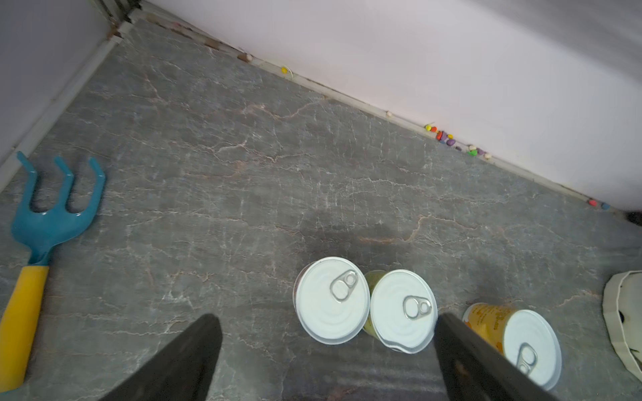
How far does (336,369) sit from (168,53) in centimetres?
46.0

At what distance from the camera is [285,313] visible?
0.267 meters

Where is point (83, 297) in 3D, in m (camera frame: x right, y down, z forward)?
(-0.252, 0.098, 0.235)

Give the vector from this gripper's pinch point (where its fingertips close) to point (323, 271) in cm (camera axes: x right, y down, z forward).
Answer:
(-0.1, 2.0, 13.4)

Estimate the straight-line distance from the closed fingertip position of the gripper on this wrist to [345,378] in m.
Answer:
0.221

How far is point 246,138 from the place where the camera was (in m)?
0.318

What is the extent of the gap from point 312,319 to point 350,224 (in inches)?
5.15

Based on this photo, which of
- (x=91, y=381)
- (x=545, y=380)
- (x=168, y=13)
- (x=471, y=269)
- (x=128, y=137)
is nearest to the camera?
(x=91, y=381)

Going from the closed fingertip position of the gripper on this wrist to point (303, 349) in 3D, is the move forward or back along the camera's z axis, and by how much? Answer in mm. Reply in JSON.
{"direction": "forward", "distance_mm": 165}

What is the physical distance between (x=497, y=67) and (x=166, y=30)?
1.545ft

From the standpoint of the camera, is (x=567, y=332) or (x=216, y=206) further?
(x=567, y=332)

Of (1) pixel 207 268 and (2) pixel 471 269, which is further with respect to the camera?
(2) pixel 471 269

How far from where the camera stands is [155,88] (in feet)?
1.024

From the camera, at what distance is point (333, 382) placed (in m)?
0.256

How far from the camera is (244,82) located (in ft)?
1.121

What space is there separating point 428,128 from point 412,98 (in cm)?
6.3

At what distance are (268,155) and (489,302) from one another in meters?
0.368

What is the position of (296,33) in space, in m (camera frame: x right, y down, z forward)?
(-0.039, -0.221, 0.326)

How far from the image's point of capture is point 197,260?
10.40 inches

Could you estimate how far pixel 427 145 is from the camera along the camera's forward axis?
1.234 ft

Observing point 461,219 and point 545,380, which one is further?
point 461,219

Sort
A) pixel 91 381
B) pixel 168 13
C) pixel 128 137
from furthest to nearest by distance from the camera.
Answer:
pixel 168 13, pixel 128 137, pixel 91 381

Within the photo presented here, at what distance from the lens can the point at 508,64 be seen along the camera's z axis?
285mm

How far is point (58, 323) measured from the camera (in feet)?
0.740

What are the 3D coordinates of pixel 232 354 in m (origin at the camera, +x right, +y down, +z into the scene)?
(-0.100, 0.161, 0.246)

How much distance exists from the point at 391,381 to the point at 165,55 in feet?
1.672

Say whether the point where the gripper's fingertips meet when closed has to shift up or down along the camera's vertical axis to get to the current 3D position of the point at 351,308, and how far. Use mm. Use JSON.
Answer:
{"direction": "down", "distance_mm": 53}
